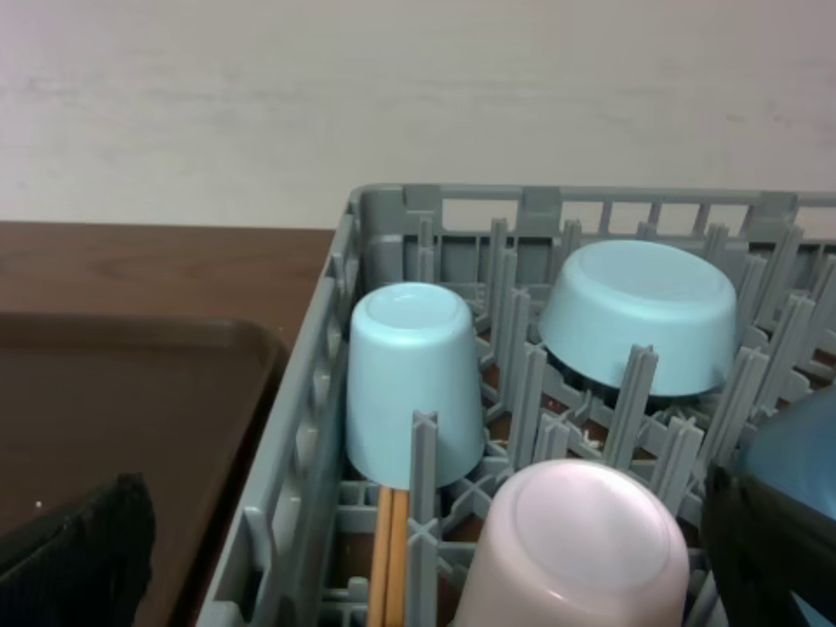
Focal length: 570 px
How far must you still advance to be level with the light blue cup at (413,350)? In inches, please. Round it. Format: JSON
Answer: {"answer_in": 6}
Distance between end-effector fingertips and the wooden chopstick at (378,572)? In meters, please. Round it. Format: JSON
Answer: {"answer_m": 0.17}
